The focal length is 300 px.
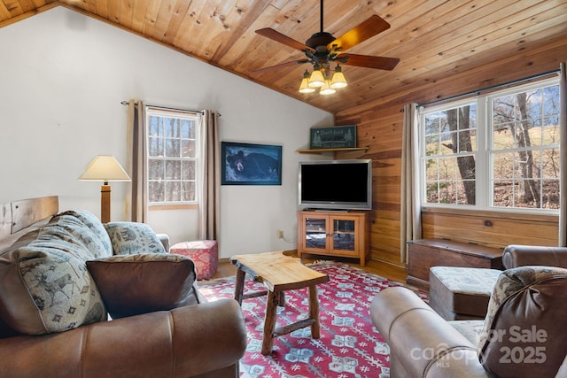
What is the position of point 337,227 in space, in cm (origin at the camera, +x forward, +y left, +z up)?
(427, -77, -55)

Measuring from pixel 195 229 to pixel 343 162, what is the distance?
2316 mm

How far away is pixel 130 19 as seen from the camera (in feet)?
11.6

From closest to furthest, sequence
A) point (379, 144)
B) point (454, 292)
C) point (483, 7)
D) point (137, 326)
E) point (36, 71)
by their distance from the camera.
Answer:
point (137, 326), point (454, 292), point (483, 7), point (36, 71), point (379, 144)

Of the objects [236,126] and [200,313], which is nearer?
[200,313]

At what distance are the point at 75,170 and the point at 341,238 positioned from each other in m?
3.50

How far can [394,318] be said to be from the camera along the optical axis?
112 cm

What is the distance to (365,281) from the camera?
3.39 metres

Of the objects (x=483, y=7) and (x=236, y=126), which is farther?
(x=236, y=126)

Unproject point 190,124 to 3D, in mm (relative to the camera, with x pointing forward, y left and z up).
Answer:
(4184, 1318, 912)

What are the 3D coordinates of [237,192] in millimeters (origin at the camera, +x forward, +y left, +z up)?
(4406, 677, -53)

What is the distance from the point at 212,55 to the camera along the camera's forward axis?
13.2ft

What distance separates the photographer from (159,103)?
3908 mm

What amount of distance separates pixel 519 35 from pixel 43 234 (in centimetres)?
373

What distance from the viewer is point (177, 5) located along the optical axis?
311 centimetres

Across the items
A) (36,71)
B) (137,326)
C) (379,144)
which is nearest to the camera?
(137,326)

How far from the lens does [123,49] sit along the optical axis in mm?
3740

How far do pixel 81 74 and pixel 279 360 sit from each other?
3.79m

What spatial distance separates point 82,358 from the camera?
839 mm

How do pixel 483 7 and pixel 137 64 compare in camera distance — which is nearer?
pixel 483 7

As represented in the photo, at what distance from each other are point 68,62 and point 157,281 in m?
3.65

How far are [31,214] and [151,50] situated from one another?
2.48m

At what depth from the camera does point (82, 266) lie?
1057 millimetres
